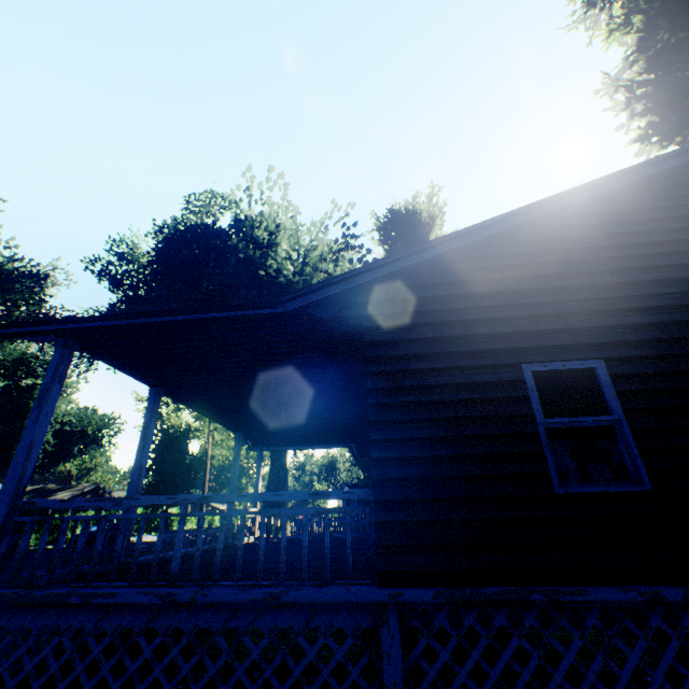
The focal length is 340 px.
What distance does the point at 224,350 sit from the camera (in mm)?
6195

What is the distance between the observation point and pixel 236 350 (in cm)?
620

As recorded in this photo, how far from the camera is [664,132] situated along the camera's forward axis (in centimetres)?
1078

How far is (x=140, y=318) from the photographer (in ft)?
16.5

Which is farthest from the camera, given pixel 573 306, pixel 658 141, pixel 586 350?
pixel 658 141

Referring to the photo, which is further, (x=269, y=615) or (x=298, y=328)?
(x=298, y=328)

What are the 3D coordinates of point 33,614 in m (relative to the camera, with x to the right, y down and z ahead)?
(-3.64, 3.16, 4.04)

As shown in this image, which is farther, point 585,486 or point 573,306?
point 573,306

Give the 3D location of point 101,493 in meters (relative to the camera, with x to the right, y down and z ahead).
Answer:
(-29.82, 18.31, 42.31)

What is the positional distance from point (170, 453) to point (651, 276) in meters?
24.5

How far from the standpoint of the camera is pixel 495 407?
444 cm

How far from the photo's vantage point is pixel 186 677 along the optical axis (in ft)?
12.0

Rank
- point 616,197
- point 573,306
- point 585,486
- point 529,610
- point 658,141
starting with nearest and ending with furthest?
point 529,610
point 585,486
point 573,306
point 616,197
point 658,141

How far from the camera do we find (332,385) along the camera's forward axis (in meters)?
8.04

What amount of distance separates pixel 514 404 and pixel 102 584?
5467 mm

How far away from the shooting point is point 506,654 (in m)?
3.45

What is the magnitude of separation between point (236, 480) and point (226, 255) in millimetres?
19439

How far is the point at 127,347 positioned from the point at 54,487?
1940 inches

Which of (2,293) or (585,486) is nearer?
(585,486)

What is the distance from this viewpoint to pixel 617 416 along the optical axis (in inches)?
167

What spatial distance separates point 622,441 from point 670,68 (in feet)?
44.2

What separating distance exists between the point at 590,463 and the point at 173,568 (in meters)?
14.5

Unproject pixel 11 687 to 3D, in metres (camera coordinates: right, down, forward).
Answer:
(-3.63, 3.73, 3.75)
